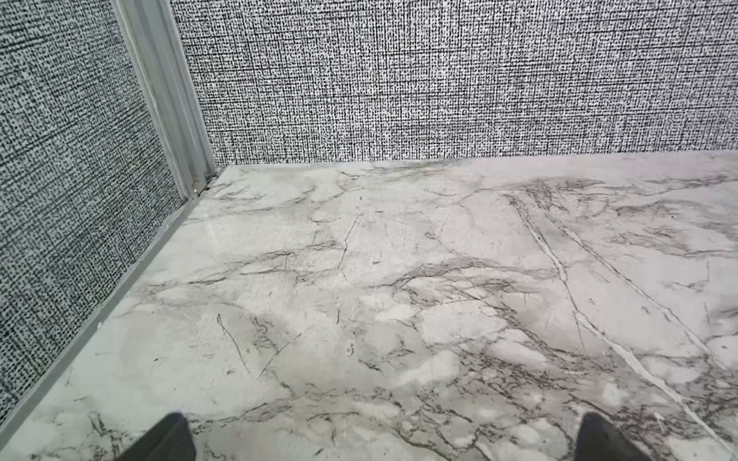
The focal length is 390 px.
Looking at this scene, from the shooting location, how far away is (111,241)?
1.336ft

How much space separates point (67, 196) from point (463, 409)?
369 mm

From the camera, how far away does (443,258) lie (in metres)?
0.33

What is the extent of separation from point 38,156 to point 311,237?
0.762 ft

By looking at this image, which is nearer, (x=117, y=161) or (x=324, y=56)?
(x=117, y=161)

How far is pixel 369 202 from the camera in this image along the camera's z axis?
40.8 centimetres

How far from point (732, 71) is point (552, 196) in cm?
27.5

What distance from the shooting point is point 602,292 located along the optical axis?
28.7 centimetres

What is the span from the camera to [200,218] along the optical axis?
1.334 feet

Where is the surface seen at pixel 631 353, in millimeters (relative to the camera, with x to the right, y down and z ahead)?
(164, 71, 246)

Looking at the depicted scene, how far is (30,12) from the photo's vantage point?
1.059 feet

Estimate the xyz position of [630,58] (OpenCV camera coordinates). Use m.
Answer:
(0.300, -0.185, 0.437)

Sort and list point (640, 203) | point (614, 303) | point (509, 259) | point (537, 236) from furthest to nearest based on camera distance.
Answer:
point (640, 203), point (537, 236), point (509, 259), point (614, 303)

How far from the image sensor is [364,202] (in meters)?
0.41

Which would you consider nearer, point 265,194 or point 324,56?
point 265,194

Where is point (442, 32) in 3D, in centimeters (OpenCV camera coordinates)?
(8.4, -21.3, 43.9)

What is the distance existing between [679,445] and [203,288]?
321mm

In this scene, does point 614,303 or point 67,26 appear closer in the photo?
point 614,303

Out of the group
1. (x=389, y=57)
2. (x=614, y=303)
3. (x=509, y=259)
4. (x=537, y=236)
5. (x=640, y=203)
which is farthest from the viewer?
(x=389, y=57)

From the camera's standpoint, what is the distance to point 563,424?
0.22 meters

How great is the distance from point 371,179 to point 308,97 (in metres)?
0.14

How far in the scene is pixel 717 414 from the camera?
213 mm

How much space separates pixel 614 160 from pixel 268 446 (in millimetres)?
438
